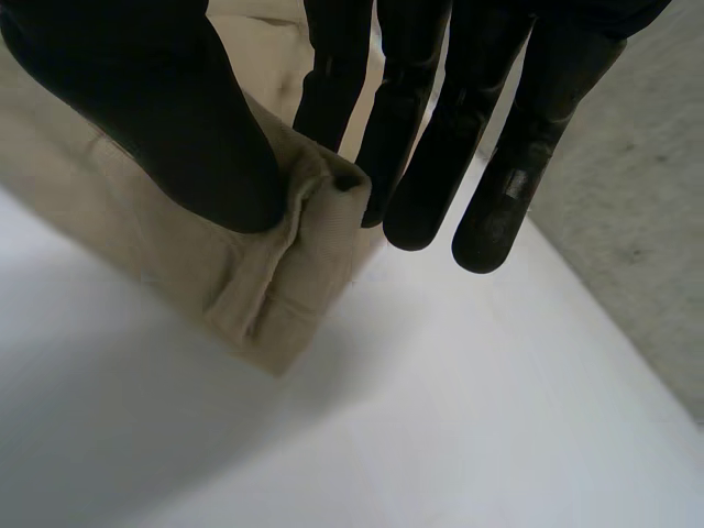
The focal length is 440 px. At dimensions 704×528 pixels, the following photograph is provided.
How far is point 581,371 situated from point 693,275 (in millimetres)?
205

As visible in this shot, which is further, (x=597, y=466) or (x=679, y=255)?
(x=679, y=255)

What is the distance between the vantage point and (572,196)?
23.64 inches

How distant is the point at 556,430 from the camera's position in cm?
38.5

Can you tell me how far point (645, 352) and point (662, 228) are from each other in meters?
0.16

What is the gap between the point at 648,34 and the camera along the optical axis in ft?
1.76

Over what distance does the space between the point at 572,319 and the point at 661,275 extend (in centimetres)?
13.9

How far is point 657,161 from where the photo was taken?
53.9 cm

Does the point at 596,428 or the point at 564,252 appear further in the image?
the point at 564,252

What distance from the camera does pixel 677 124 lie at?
0.53 meters

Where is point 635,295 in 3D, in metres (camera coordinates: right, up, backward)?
(0.376, -0.046, -0.562)

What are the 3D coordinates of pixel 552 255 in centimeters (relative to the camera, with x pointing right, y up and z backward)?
(28.0, 0.6, -59.1)

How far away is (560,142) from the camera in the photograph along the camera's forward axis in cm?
60.6

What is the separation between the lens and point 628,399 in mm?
485

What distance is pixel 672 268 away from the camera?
536mm

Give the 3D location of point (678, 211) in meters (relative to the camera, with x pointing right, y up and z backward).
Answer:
(0.407, 0.060, -0.529)

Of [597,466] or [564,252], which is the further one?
[564,252]

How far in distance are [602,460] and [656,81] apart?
45.6 centimetres

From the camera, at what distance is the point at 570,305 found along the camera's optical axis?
539mm

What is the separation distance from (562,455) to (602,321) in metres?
0.26

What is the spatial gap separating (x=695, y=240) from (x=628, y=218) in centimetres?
7.5
